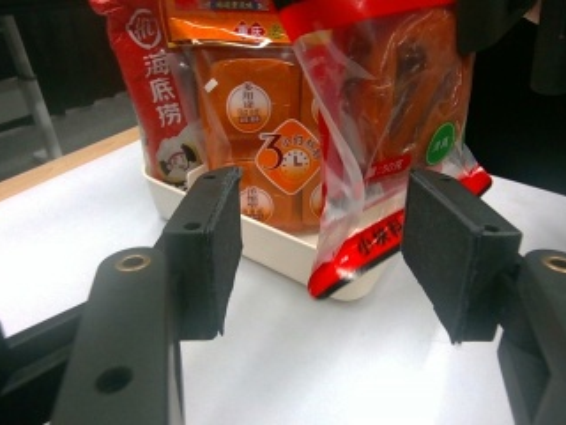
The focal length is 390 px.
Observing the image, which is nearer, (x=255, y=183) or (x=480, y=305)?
(x=480, y=305)

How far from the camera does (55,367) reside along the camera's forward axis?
65 mm

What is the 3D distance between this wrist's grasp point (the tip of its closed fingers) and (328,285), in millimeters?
45

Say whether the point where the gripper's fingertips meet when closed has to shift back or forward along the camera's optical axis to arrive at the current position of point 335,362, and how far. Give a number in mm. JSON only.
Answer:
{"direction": "forward", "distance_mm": 141}

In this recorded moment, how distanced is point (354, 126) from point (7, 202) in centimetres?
39.6

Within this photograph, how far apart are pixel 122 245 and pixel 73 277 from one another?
0.152 feet

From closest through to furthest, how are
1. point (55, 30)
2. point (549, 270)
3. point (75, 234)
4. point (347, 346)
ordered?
point (549, 270)
point (347, 346)
point (75, 234)
point (55, 30)

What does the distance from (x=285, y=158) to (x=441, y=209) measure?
0.229 m

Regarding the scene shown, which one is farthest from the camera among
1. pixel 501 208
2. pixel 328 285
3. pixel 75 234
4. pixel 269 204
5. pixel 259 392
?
pixel 501 208

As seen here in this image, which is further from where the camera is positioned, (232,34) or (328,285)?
(232,34)

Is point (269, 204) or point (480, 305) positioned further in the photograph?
point (269, 204)

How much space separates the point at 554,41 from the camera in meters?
0.205

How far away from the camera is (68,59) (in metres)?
2.123

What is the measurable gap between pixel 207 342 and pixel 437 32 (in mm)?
224

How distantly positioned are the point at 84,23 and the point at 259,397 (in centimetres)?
245.3

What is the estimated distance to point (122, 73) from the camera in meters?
0.283

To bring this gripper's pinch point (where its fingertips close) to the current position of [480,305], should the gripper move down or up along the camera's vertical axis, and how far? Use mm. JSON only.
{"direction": "down", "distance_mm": 25}

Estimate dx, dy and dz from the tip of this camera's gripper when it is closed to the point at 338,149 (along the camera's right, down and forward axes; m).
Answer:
(0.009, -0.016, 0.016)

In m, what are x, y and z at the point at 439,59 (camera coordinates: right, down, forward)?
(0.053, -0.052, 0.128)

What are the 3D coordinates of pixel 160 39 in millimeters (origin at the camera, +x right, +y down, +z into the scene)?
(-91, -128, 289)

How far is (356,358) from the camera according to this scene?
250 millimetres

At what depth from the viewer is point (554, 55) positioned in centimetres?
21.1

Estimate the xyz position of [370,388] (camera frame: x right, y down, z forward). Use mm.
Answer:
(54, 108, 233)

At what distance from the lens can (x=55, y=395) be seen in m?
0.066

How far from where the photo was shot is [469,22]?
126 mm

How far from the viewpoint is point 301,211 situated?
33.1 cm

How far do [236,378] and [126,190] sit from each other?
0.828 ft
